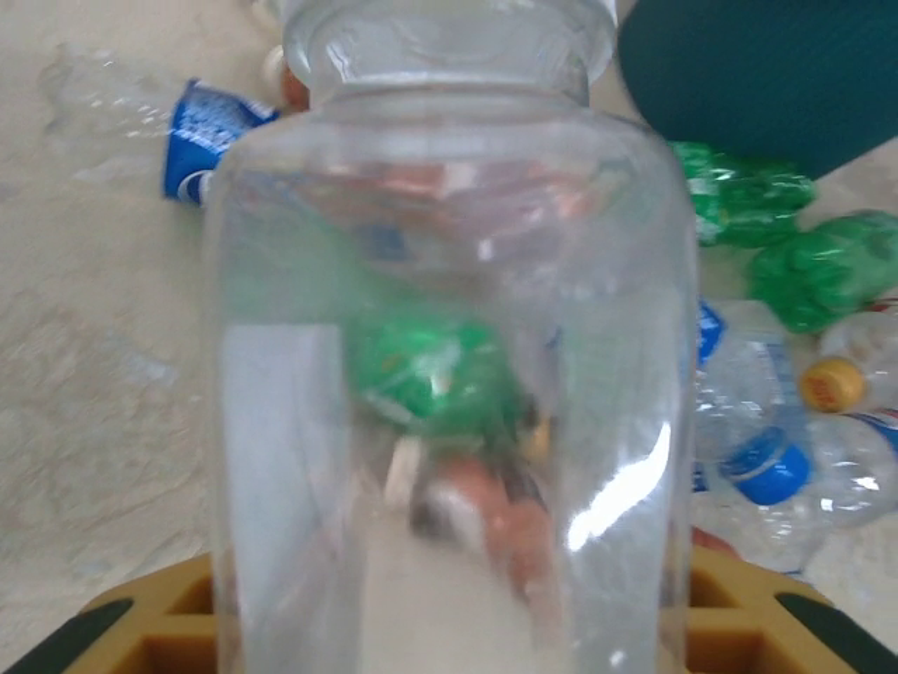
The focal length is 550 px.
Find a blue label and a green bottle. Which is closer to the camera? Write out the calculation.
Blue label: at (211, 118), depth ≈ 21.6 cm
Green bottle: at (818, 277), depth ≈ 32.4 cm
Depths: 21.6 < 32.4
Closer to the camera: blue label
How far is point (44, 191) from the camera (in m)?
0.237
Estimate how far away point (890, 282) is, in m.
0.346
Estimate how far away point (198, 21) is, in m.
0.297
